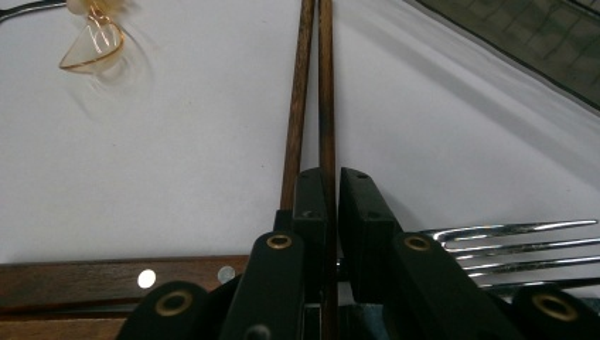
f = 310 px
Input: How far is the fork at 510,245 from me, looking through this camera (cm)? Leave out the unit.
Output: 10.7
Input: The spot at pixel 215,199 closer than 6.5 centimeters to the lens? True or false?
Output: False
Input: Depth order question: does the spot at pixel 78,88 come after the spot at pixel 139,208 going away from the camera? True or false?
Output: True
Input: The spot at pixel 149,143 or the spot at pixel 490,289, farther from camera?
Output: spot at pixel 149,143
